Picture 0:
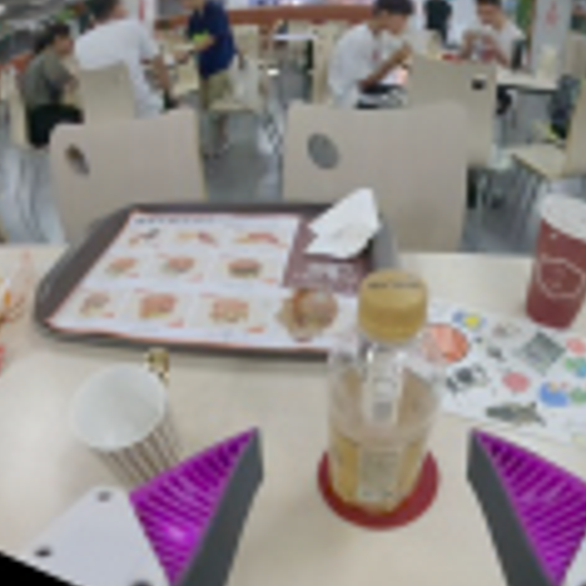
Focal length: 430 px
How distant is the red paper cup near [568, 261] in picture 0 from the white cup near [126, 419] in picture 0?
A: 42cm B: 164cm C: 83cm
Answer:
A
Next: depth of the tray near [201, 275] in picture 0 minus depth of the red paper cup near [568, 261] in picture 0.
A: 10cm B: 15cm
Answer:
B
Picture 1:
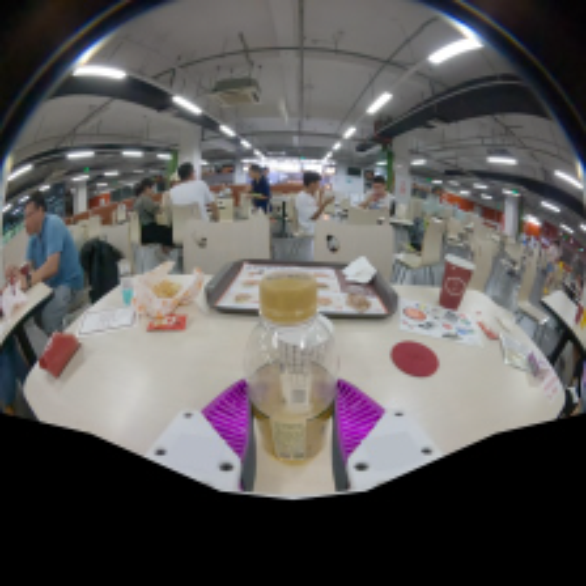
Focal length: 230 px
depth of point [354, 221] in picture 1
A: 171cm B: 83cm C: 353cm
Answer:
A
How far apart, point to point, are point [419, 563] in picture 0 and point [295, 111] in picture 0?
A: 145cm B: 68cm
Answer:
B
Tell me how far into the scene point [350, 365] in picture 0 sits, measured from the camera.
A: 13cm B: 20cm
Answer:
B
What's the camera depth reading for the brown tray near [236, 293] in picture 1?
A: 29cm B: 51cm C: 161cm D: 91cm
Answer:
B
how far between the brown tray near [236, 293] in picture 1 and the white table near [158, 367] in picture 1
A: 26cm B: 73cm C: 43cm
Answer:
A
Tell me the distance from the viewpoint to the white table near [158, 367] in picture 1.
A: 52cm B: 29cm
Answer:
B
